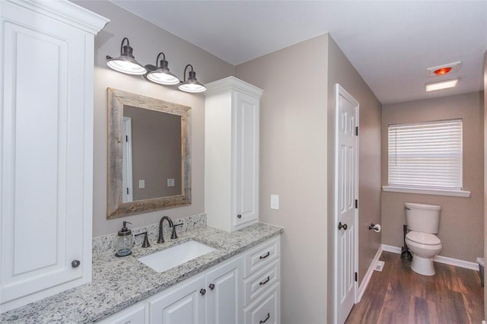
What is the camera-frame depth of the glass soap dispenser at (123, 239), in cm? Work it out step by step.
Opposite edges: (125, 220), (122, 257)
Actual span across the view ≈ 22.8 cm
Span in pixels = √((125 − 122)² + (257 − 220)²) = 37 px
Focal length ≈ 230 px
Distance from the camera = focal length × actual span / span in pixels = 230 × 22.8 / 37 = 141.7 cm
